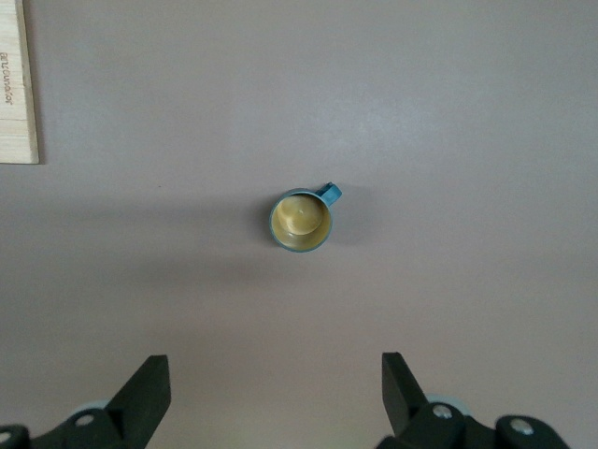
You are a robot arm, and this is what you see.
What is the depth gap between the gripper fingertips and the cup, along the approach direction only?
Roughly 40.7 centimetres.
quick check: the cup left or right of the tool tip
Right.
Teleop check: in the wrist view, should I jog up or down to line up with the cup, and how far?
3.1 centimetres up.
